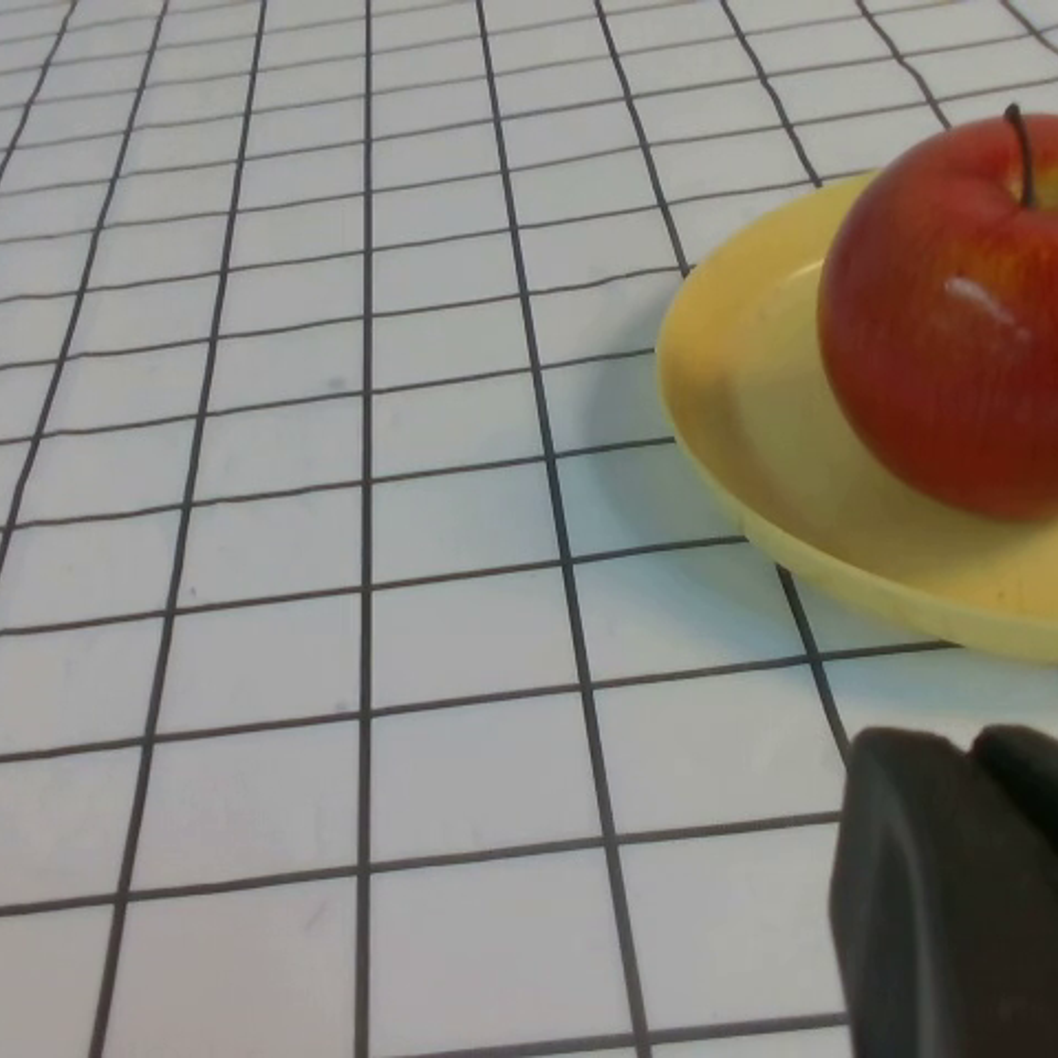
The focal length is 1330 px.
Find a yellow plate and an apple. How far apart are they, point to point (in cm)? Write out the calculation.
Yellow plate: at (1041, 594), depth ≈ 28.6 cm
Apple: at (986, 270), depth ≈ 25.4 cm
Difference across the image ≈ 6.7 cm
Depth difference = 28.6 - 25.4 = 3.2 cm
Straight-line distance = √(difference across the image² + depth difference²) = √(6.7² + 3.2²) = 7.4 cm
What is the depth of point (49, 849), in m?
0.283
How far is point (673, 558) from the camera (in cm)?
31.5
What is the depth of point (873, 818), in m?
0.097
